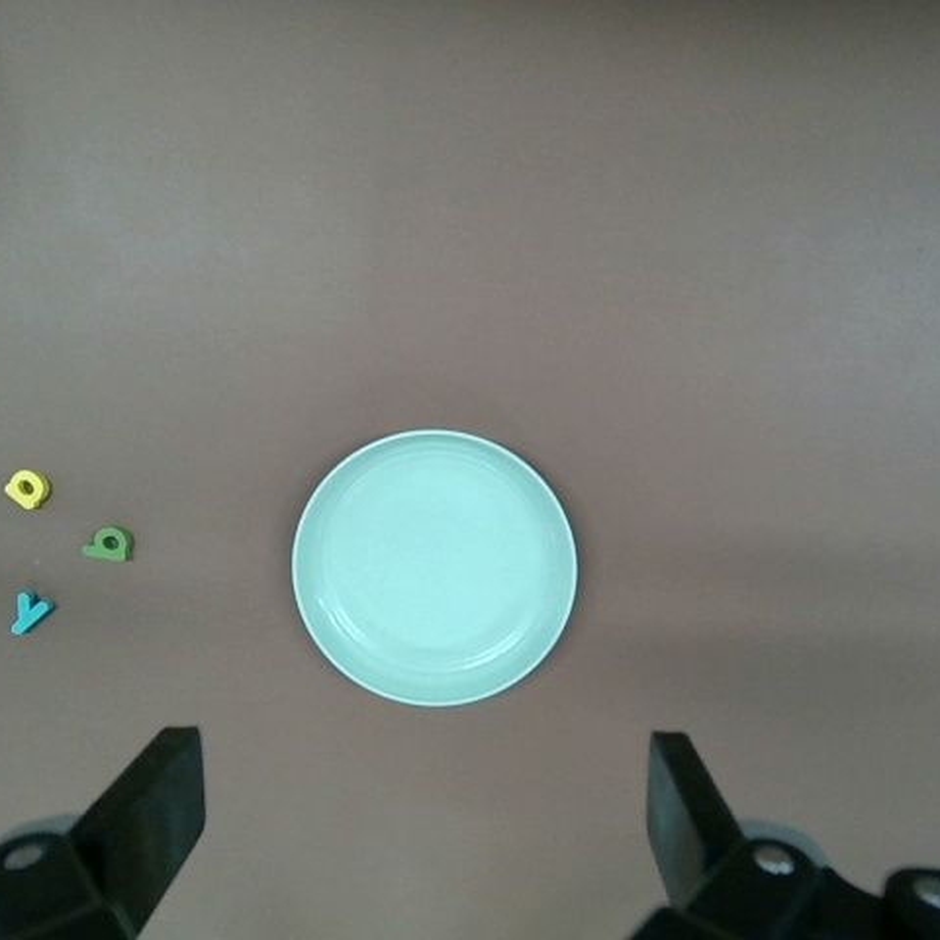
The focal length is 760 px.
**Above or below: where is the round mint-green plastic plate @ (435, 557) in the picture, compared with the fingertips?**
The round mint-green plastic plate @ (435, 557) appears above the fingertips in the picture.

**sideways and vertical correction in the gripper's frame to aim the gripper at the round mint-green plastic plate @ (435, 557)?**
The gripper should go 2.0 centimeters left and 4.5 centimeters down.

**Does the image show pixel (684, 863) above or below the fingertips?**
In the image, pixel (684, 863) is below the fingertips.

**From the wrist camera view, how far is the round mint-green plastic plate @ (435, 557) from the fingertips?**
Estimated at 38.6 centimeters.

